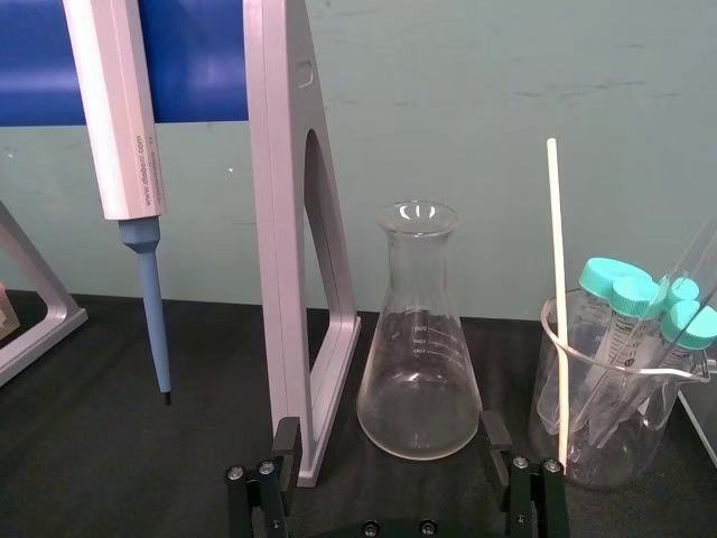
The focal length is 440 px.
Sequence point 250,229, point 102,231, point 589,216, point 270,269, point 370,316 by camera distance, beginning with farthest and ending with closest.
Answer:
1. point 102,231
2. point 250,229
3. point 589,216
4. point 370,316
5. point 270,269

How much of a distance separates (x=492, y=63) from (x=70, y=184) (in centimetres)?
69.0

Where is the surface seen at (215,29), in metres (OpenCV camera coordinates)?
(-0.068, -0.115, 0.204)

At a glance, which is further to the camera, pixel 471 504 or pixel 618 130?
pixel 618 130

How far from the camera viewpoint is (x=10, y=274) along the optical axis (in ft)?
2.58

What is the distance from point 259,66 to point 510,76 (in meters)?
0.41

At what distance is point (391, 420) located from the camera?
10.44 inches

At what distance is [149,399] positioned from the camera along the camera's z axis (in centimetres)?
33.7

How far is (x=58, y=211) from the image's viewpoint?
77.1cm

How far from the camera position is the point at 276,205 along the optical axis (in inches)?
8.54

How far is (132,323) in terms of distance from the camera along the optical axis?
42.8cm

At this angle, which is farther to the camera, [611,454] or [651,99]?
[651,99]

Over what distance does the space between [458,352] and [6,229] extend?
14.54 inches

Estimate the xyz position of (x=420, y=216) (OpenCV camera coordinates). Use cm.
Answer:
(3.1, -3.2, 23.9)

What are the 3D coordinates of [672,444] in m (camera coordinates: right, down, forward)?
(0.194, 0.106, 0.274)

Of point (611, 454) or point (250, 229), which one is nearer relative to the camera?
point (611, 454)

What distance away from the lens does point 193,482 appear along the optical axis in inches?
10.74

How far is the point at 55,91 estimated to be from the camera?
0.23 m

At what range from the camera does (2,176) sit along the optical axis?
0.76 meters

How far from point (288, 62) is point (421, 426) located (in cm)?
20.7

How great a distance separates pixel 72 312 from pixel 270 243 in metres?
0.31

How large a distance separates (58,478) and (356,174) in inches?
18.49

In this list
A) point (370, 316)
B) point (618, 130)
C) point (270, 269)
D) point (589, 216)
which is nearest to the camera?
point (270, 269)
